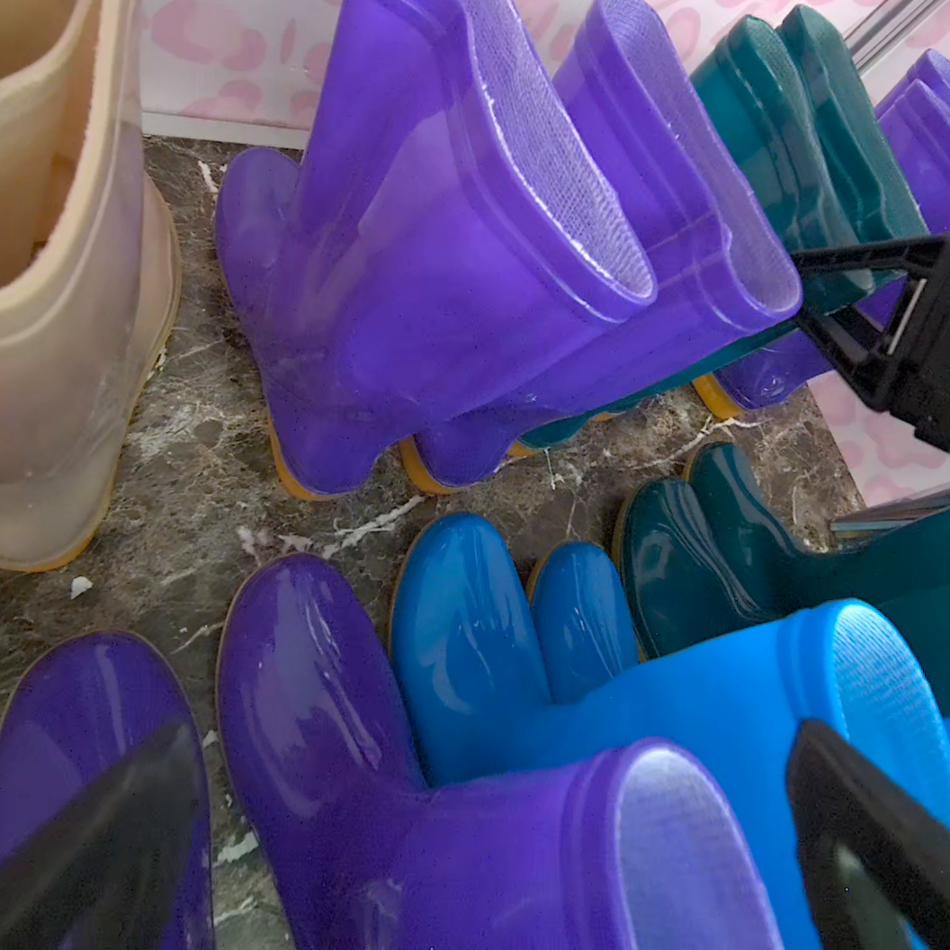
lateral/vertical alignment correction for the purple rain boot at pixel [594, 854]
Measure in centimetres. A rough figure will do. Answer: That's 2 centimeters to the right and 4 centimeters down.
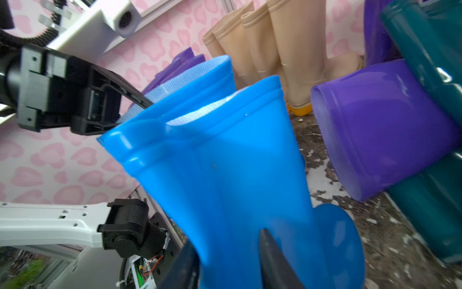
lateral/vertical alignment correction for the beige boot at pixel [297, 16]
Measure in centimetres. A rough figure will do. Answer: That's 13 centimeters to the right and 16 centimeters up.
